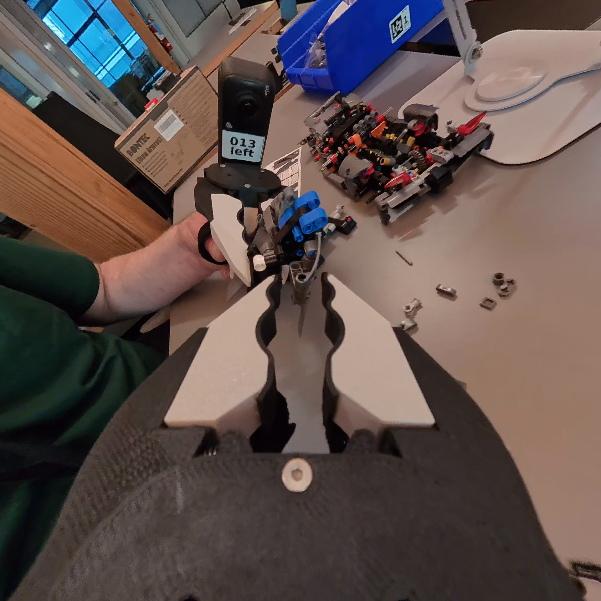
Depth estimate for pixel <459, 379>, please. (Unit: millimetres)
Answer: 183 millimetres
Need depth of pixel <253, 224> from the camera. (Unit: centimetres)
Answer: 25.1 centimetres
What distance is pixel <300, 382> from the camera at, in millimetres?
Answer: 245 millimetres
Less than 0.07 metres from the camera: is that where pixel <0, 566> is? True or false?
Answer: false
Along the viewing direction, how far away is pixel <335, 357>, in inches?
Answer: 3.2 inches
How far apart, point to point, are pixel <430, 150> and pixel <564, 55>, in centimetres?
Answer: 16.4 centimetres
